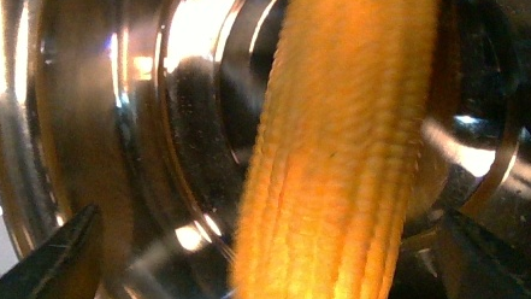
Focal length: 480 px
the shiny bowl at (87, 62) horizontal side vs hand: left
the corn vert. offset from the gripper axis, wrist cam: 0.002 m up
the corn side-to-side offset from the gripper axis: 0.026 m right
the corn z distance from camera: 0.137 m
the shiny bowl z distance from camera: 0.219 m
